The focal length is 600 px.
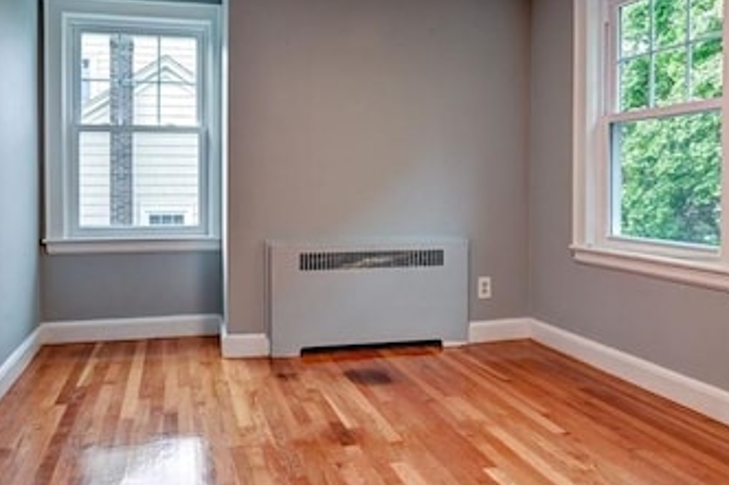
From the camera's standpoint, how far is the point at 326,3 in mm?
3418

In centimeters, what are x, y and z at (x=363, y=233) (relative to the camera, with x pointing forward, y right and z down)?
(362, -2, -6)

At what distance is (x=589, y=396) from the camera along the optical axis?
2891 mm

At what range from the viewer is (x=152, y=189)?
3823 mm

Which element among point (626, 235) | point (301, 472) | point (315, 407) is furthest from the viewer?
point (626, 235)

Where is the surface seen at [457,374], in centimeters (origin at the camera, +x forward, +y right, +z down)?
(321, 47, 67)

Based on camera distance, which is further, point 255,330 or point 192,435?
point 255,330

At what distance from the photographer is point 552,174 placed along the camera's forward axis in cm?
364

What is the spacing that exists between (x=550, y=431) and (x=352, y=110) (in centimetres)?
202

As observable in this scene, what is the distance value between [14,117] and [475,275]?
2.74 metres

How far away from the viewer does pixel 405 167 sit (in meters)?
3.65

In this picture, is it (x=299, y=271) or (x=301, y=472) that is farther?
(x=299, y=271)

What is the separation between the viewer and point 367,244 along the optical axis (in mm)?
3566

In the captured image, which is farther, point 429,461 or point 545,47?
point 545,47

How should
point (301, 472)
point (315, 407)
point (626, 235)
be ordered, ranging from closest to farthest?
1. point (301, 472)
2. point (315, 407)
3. point (626, 235)

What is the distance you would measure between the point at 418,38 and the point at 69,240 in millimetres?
2471

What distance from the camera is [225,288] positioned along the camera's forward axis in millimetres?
3504

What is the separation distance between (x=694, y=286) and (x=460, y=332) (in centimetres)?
140

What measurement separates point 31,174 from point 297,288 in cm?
168

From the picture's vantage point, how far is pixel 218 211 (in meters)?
3.88

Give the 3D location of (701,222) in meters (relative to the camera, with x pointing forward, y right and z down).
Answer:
(2.73, 1.48, -0.10)

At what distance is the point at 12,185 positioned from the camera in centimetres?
296

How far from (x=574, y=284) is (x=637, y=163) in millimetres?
763
